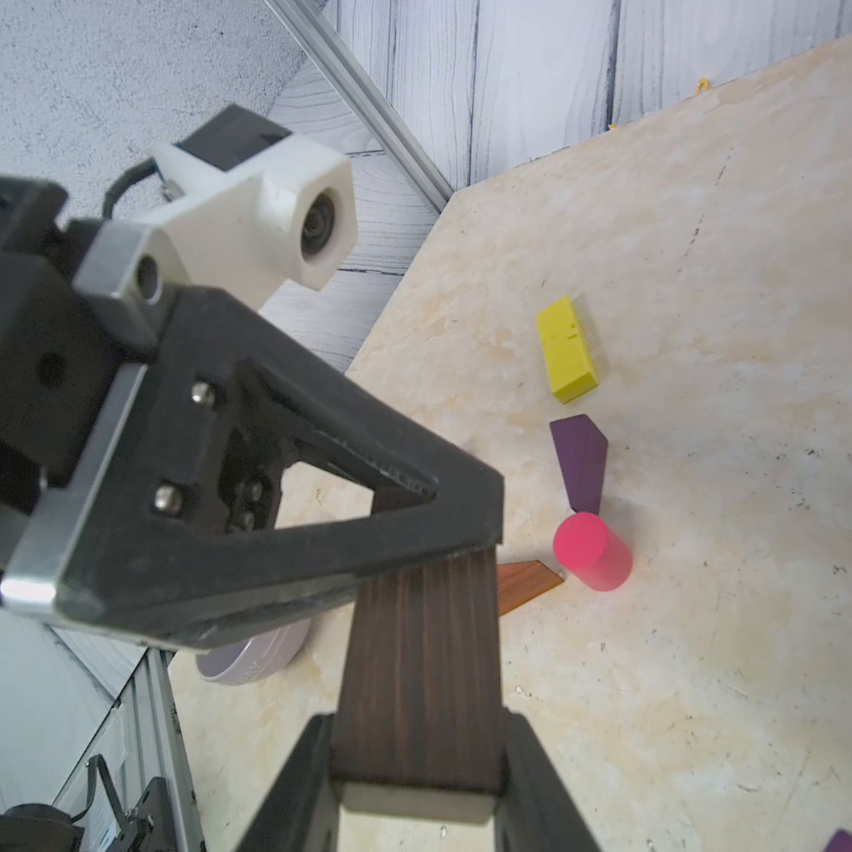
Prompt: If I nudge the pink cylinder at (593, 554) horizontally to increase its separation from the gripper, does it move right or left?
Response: Right.

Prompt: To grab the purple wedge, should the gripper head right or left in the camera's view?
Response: Right.

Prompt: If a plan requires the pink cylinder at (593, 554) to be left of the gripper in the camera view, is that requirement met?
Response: No.

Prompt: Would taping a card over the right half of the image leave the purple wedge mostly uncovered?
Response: No.

